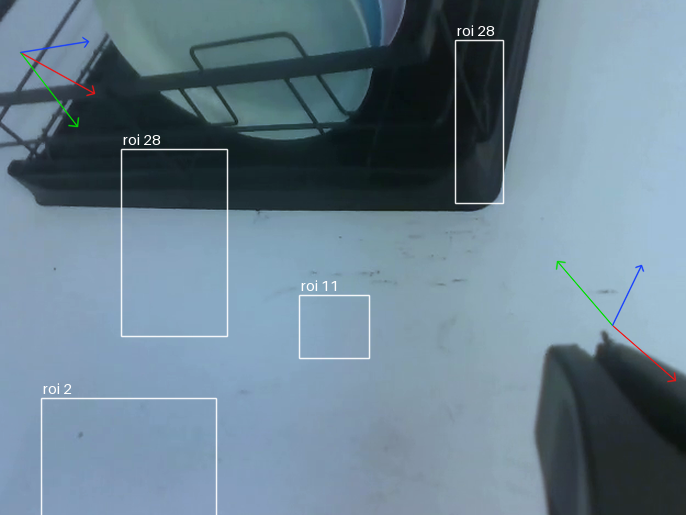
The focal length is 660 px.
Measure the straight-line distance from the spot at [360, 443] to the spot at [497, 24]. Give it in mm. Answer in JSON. {"estimate_mm": 287}
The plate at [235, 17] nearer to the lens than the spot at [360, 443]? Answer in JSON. {"estimate": false}
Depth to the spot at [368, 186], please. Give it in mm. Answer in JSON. {"estimate_mm": 427}
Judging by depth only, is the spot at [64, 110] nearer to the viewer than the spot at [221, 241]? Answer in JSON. {"estimate": false}
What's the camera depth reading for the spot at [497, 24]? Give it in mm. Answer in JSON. {"estimate_mm": 449}
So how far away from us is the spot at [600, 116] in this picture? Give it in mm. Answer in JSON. {"estimate_mm": 419}
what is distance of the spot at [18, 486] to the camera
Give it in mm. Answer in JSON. {"estimate_mm": 438}
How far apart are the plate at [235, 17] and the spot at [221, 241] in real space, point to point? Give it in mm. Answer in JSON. {"estimate_mm": 158}
